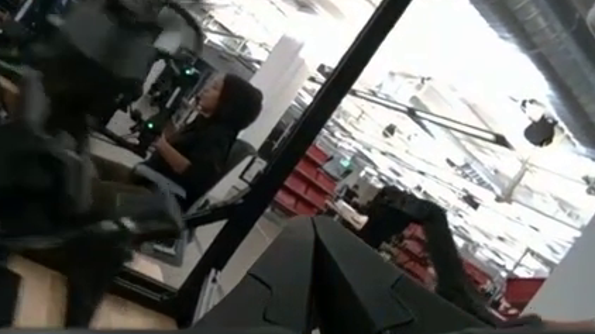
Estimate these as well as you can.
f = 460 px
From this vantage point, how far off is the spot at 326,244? 0.089 meters
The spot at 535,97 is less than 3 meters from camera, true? no
